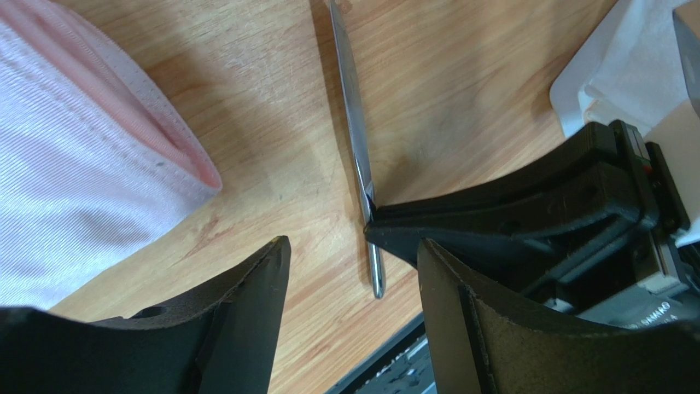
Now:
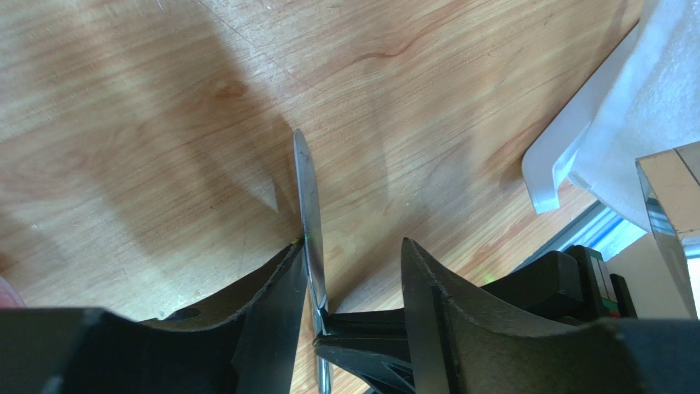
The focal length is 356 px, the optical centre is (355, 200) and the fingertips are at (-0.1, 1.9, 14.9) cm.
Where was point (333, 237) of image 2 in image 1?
[400, 146]
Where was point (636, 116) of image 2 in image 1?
[648, 34]
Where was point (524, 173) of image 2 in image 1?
[552, 101]
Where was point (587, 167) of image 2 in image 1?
[604, 83]
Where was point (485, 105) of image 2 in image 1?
[518, 36]
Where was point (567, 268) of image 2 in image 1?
[604, 132]
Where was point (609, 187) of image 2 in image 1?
[624, 97]
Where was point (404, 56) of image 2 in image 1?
out of view
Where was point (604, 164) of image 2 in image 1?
[619, 79]
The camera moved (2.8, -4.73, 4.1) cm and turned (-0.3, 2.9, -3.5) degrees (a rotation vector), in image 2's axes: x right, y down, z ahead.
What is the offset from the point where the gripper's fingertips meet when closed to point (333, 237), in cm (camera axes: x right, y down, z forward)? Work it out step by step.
Match in image 1: (400, 146)
Lens distortion: small
With the camera's turn undone = (400, 146) rotated by (0.3, -2.9, 3.5) degrees = (385, 147)
Disparity in y = 147 − 237 = -90 px
Pixels from centre = 147 − 200 = -53 px
Depth = (focal length × move down − pixels from centre × move ahead) ÷ disparity = (356 × (-4.73) − (-53) × 4.1) ÷ (-90) = (-1683.88 − (-217.3)) ÷ (-90) = -1466.58 ÷ (-90) = 16.3 cm
Right of the camera = (x − centre x) × depth ÷ focal length = (333 − 355) × 16.3 ÷ 356 = -1.0 cm
Down from the camera = (y − centre y) × depth ÷ focal length = (237 − 200) × 16.3 ÷ 356 = 1.7 cm
From the fingertips = (right, down, depth) − fingertips = (-1.0, 1.7, 16.3) − (-0.1, 1.9, 14.9) = (-0.9, -0.2, 1.4) cm
Between the fingers? maybe
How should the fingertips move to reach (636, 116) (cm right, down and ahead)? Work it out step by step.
Match in image 1: (648, 34)
Lens distortion: small
With the camera's turn undone = (648, 34) rotated by (0.3, -2.9, 3.5) degrees = (629, 55)
Disparity in y = 55 − 116 = -61 px
Pixels from centre = 55 − 200 = -145 px
Depth = (focal length × move down − pixels from centre × move ahead) ÷ disparity = (356 × (-4.73) − (-145) × 4.1) ÷ (-61) = (-1683.88 − (-594.5)) ÷ (-61) = -1089.38 ÷ (-61) = 17.9 cm
Right of the camera ≈ 14.4 cm
Down from the camera ≈ -4.3 cm
From the fingertips = (right, down, depth) − fingertips = (14.4, -4.3, 17.9) − (-0.1, 1.9, 14.9) = (14.5, -6.2, 3.0) cm
Between the fingers? no
